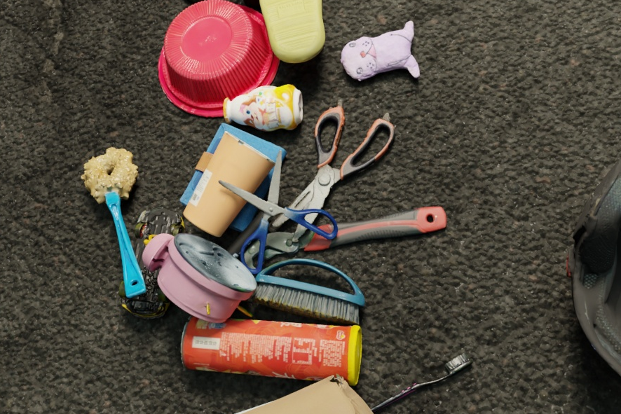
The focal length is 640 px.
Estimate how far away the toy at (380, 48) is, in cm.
90.5
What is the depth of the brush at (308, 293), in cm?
81.4
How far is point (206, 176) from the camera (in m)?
0.874
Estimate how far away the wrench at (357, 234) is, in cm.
84.7
